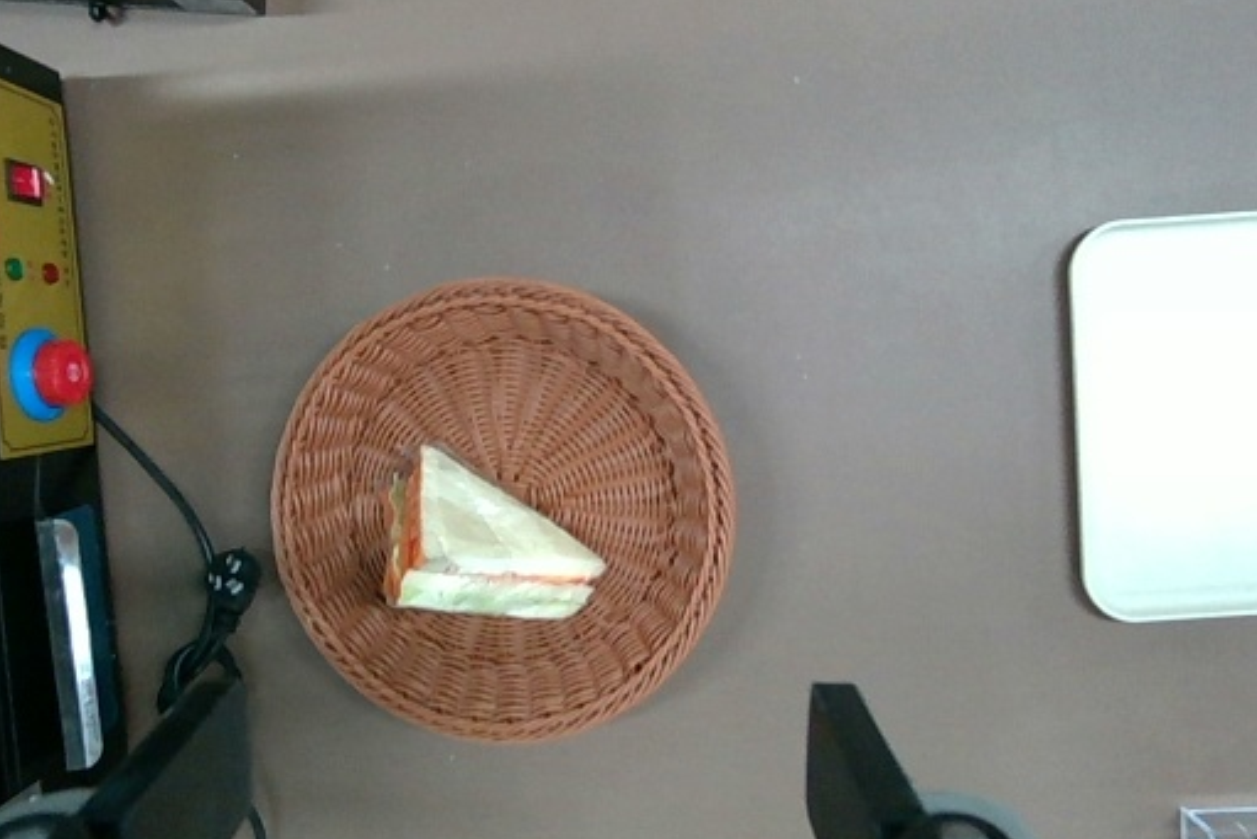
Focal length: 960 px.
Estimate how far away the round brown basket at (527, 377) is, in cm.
60.9
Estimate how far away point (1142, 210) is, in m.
0.624
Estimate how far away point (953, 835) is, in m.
0.103
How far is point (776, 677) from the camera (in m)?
0.651
